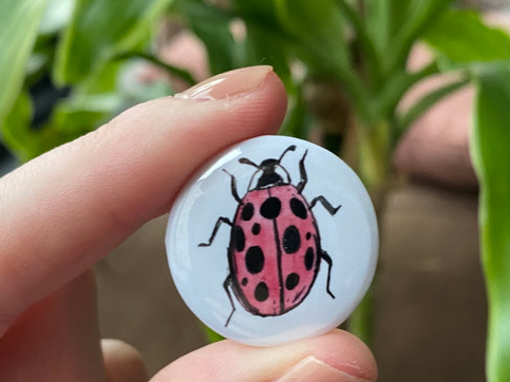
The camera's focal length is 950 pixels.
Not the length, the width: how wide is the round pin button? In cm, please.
about 2.5 centimeters

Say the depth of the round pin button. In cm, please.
about 10.9 centimeters

